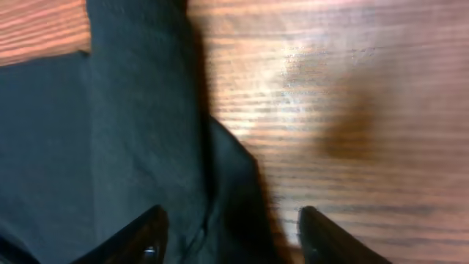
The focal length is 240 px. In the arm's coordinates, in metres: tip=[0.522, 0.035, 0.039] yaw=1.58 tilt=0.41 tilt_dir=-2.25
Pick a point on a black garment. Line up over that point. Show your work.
Black garment: at (113, 150)
Going straight down, the gripper lands at: (254, 183)
Error right in the picture ≈ -0.085 m
Error up in the picture ≈ 0.014 m
Picture right, in the arm's axes = (cos(yaw), sin(yaw)) = (cos(1.58), sin(1.58)) = (-0.009, 1.000)
Picture up, in the arm's axes = (-sin(yaw), cos(yaw)) = (-1.000, -0.009)
Move = error right × picture right + error up × picture up = -0.085 × (-0.009, 1.000) + 0.014 × (-1.000, -0.009) = (-0.013, -0.085) m
Target = tip + move = (0.522, 0.035) + (-0.013, -0.085) = (0.509, -0.050) m
Length of the move = √((-0.013)² + (-0.085)²) = 0.086 m
Lined up before moving (within 0.02 m)? 0.086 ≥ 0.02, so no
